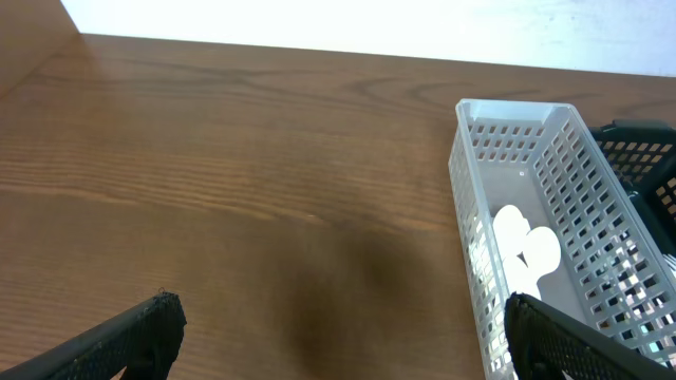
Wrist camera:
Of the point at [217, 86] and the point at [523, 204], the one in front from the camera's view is the point at [523, 204].
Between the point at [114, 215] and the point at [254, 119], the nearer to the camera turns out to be the point at [114, 215].
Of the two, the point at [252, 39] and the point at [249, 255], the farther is the point at [252, 39].
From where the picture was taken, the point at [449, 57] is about 57.9cm away.
